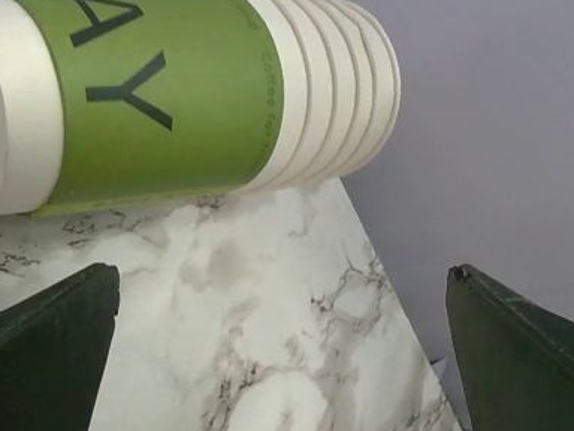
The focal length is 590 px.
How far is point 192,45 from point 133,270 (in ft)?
0.323

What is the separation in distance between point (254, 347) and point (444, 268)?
0.218 metres

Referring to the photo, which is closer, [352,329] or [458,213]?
[352,329]

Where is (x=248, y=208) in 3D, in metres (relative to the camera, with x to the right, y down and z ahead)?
(-0.020, -0.004, 0.307)

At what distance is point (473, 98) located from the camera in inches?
15.18

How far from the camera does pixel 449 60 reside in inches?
15.02

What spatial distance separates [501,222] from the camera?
0.415 m

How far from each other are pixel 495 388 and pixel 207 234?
0.184 m

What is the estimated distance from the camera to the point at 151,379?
23.0cm

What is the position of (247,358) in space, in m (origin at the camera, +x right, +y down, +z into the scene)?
(-0.018, 0.067, 0.277)

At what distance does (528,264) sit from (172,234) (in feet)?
0.917

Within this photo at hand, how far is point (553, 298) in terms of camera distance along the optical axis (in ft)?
1.392

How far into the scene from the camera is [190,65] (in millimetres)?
179

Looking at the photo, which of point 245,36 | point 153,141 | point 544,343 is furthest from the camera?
point 245,36

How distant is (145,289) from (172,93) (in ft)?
0.314

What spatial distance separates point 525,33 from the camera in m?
0.356

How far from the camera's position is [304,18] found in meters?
0.222

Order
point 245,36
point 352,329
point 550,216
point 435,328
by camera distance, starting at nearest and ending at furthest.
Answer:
1. point 245,36
2. point 352,329
3. point 550,216
4. point 435,328

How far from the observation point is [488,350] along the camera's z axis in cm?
11.6

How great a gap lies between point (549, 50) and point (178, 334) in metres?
0.278

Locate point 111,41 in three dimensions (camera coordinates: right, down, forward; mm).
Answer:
(-49, -48, 162)

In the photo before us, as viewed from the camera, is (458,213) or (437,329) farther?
(437,329)

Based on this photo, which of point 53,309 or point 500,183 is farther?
point 500,183
